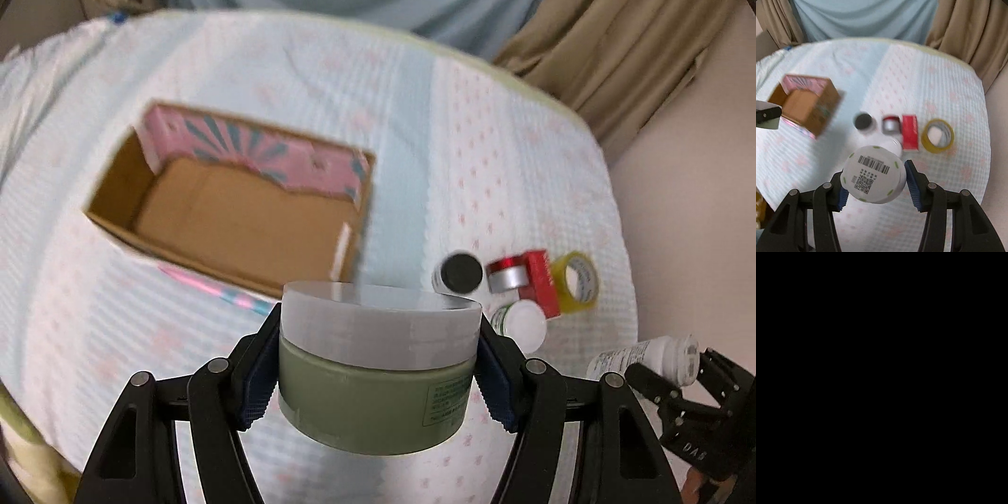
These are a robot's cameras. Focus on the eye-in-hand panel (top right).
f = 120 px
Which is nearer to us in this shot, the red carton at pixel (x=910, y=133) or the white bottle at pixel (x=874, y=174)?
white bottle
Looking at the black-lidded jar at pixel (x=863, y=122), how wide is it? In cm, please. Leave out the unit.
6.2
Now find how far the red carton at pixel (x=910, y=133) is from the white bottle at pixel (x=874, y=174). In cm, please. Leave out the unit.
24.1
